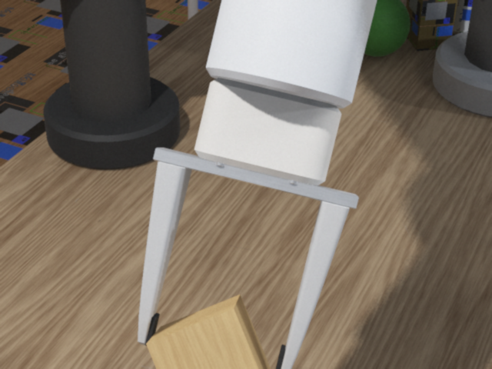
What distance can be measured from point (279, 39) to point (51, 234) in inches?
15.71

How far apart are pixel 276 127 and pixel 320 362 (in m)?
0.26

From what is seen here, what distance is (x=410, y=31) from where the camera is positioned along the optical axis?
1026mm

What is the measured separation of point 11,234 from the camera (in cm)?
74.7

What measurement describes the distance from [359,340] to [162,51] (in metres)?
0.46

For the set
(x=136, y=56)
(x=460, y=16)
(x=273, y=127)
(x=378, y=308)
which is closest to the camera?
(x=273, y=127)

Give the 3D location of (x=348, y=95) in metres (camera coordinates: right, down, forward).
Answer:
(0.046, -0.040, 0.419)

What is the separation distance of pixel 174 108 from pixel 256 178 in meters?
0.43

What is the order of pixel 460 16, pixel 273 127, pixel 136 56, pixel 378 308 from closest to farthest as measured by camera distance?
pixel 273 127 → pixel 378 308 → pixel 136 56 → pixel 460 16

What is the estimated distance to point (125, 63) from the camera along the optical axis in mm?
794

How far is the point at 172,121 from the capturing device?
834 mm

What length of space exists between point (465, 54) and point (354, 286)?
1.099ft

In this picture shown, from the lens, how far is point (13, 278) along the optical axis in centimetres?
70.3

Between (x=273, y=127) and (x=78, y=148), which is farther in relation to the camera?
(x=78, y=148)

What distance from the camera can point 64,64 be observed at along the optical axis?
8.596 ft

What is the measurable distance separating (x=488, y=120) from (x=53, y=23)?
7.036 ft

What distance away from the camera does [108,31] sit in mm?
771

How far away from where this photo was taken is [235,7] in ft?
1.35

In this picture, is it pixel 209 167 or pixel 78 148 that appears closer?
pixel 209 167

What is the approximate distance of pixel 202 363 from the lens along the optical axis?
419mm

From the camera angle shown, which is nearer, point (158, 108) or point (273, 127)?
point (273, 127)

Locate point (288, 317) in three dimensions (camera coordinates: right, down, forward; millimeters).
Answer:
(30, 95, 671)

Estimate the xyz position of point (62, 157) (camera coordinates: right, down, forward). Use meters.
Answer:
(-0.161, -0.023, 0.829)
